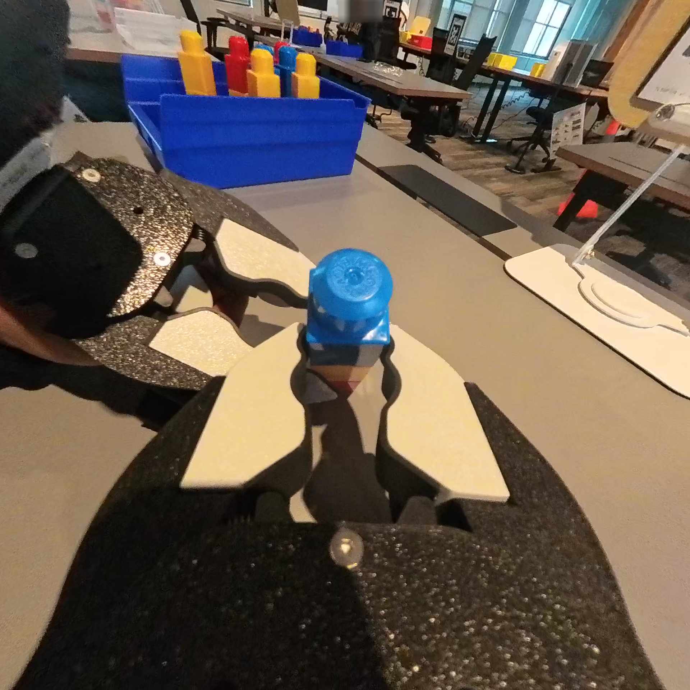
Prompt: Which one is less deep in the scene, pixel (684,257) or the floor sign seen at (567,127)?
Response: pixel (684,257)

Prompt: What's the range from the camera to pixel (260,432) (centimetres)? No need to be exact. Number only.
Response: 7

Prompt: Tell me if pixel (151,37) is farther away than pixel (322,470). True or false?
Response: true

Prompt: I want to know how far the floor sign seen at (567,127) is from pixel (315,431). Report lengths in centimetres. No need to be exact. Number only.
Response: 449

